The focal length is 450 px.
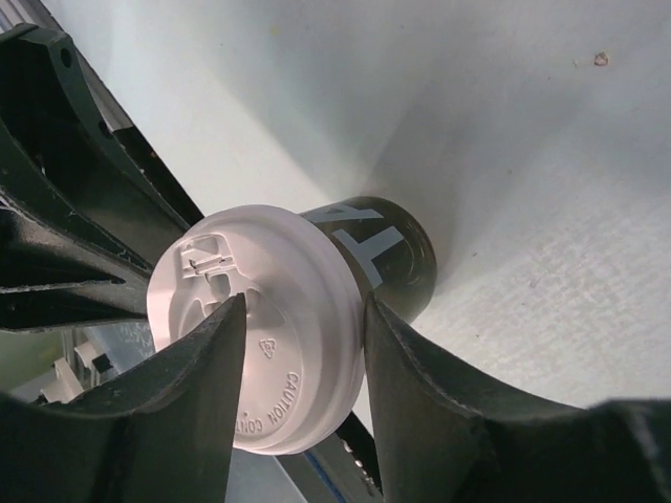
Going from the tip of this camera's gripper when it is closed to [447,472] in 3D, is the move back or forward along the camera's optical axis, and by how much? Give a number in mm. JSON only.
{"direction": "back", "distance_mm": 88}

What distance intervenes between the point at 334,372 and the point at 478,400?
7.9 centimetres

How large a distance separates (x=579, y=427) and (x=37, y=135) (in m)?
0.219

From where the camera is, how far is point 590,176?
0.161 m

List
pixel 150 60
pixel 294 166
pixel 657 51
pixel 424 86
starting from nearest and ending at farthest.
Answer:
pixel 657 51
pixel 424 86
pixel 294 166
pixel 150 60

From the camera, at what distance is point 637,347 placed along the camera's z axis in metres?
0.173

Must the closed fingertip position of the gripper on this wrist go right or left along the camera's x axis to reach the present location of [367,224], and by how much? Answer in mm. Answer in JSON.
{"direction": "right", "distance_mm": 24}

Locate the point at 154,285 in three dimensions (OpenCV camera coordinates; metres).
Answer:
(-0.066, 0.012, 0.160)

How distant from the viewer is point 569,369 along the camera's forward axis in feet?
0.639

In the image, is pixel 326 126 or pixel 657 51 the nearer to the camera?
pixel 657 51

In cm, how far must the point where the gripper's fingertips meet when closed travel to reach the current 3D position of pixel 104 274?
8.7

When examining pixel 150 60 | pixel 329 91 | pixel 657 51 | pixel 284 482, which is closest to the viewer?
pixel 657 51

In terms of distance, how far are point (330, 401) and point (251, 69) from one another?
19.1 centimetres

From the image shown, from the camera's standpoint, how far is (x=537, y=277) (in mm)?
188

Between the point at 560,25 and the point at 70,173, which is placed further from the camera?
the point at 70,173

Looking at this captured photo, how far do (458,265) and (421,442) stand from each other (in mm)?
148

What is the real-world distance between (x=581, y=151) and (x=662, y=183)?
1.01 inches

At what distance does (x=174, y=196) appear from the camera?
1.262 ft

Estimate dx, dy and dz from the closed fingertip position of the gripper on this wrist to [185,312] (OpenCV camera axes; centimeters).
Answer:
(-4.2, 0.5, 0.7)

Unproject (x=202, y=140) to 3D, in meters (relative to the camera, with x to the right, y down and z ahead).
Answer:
(-0.094, -0.078, 0.313)

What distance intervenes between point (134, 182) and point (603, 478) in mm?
205

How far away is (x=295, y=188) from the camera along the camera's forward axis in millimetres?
267

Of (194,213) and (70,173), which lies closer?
(70,173)

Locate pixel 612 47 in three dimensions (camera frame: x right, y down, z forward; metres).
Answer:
(0.085, -0.063, 0.143)

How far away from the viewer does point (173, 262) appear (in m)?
0.153

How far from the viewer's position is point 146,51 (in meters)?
0.319

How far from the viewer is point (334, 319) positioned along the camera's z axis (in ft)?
0.462
